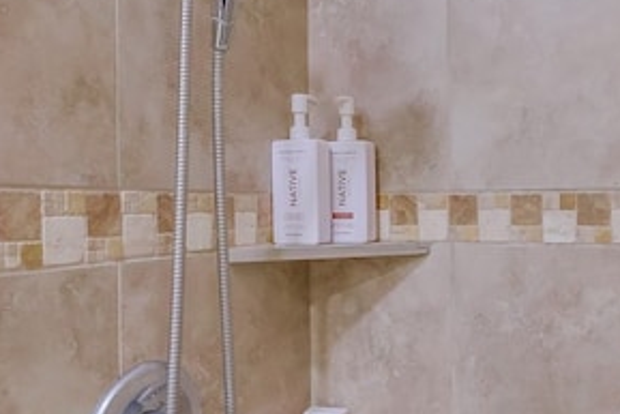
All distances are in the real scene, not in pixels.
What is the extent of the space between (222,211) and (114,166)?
132 millimetres

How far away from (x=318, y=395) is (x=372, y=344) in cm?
14

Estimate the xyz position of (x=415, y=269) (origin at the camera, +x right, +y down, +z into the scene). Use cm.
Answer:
(18, 10, 101)

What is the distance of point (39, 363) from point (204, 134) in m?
0.35

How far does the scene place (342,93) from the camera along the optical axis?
1074mm

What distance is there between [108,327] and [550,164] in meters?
0.63

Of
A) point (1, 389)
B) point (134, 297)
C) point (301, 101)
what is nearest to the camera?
point (1, 389)

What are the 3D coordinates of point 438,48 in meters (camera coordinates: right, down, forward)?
(0.21, -0.26, 0.98)

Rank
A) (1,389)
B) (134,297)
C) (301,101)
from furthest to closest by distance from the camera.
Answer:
(301,101), (134,297), (1,389)

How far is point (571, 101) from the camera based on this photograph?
87 centimetres

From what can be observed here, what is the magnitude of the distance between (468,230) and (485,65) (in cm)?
26

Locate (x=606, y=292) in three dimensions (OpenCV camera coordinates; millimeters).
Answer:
(438, 127, 846)

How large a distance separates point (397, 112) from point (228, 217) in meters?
0.32

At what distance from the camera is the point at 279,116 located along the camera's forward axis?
40.5 inches

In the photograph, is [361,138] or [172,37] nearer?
[172,37]

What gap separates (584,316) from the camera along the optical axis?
2.83 ft

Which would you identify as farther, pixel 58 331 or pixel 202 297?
pixel 202 297

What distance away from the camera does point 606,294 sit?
846 millimetres

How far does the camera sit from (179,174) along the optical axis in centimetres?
76

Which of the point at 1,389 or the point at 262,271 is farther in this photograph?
the point at 262,271

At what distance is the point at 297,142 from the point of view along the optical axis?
3.17ft

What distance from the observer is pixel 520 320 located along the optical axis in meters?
0.91

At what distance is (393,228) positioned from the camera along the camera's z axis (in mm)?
1033
